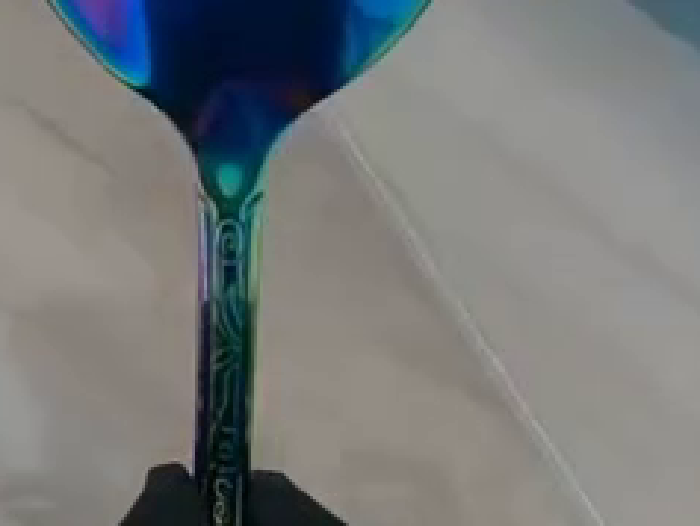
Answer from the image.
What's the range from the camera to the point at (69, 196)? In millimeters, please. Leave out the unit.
154
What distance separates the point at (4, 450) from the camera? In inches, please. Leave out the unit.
5.8
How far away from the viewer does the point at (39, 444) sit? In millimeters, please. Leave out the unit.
148
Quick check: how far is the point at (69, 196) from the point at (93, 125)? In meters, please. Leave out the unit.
0.012
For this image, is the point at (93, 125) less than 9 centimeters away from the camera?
no
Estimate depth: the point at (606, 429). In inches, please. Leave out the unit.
6.7
